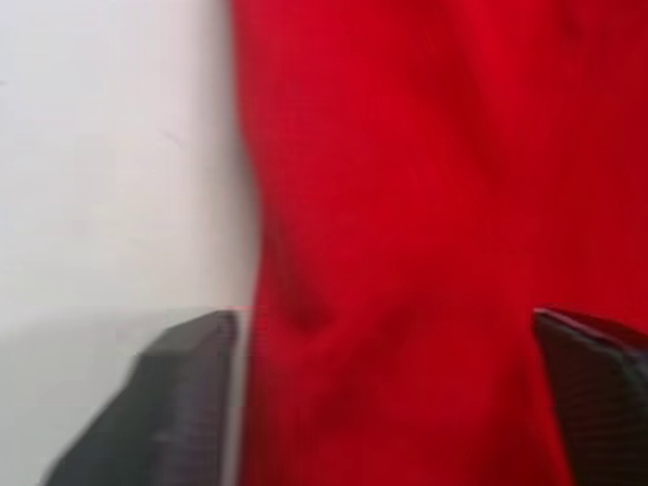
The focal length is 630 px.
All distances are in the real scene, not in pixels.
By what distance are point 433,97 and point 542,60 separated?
0.095ft

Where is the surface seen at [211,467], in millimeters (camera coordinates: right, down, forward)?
(-14, 27, 74)

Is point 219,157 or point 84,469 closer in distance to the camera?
point 84,469

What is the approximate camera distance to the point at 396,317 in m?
0.092

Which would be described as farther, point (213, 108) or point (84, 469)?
point (213, 108)

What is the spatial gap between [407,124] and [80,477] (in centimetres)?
7.4

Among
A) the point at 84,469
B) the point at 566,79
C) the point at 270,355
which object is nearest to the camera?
the point at 84,469

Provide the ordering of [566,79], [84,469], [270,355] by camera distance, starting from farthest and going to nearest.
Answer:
[566,79] → [270,355] → [84,469]

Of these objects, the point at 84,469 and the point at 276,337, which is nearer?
the point at 84,469

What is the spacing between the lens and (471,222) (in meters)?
0.104

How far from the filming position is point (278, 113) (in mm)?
98

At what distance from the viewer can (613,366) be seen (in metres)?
0.072

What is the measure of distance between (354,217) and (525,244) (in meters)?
0.034

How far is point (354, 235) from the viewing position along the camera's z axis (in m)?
0.093

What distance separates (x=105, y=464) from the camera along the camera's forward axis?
6.1 cm

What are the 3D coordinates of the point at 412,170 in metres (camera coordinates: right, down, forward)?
(0.014, -0.012, 0.103)

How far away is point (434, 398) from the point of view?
0.092 meters

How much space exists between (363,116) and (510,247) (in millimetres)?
33

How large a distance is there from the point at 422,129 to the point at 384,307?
0.034 metres

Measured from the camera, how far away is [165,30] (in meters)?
0.119

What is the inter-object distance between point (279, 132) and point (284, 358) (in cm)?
3.5

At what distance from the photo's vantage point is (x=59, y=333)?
0.098 m

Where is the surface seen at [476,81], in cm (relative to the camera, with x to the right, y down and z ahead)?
(2.7, -2.9, 11.4)
